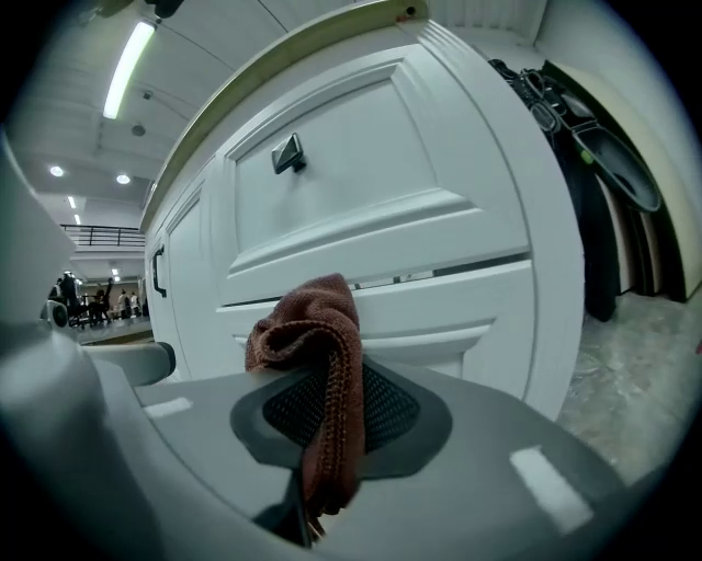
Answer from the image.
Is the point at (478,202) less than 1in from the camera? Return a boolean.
False

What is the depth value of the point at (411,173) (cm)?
9.7cm.

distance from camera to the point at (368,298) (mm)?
106mm.

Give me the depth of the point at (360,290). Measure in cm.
11.0cm.

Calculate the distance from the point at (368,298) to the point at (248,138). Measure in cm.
22.5cm.

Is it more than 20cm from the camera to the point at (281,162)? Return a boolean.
False

